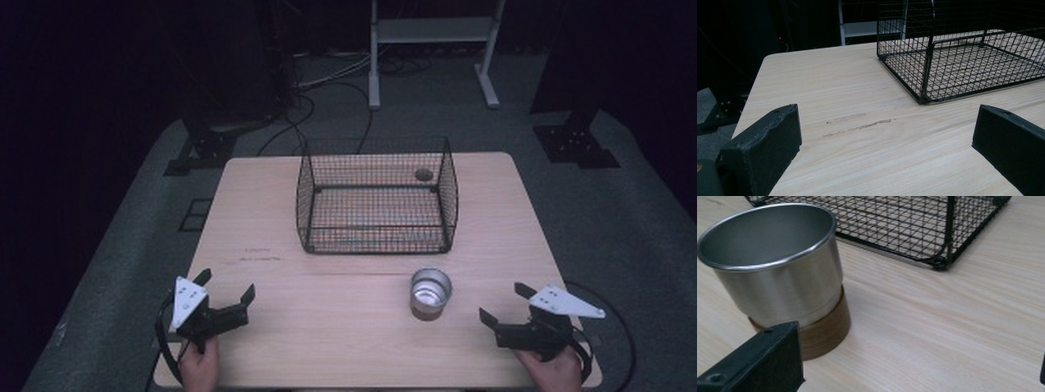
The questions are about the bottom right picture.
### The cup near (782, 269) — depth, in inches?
5.1 in

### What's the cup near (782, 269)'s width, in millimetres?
69 mm

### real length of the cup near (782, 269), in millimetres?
109 mm

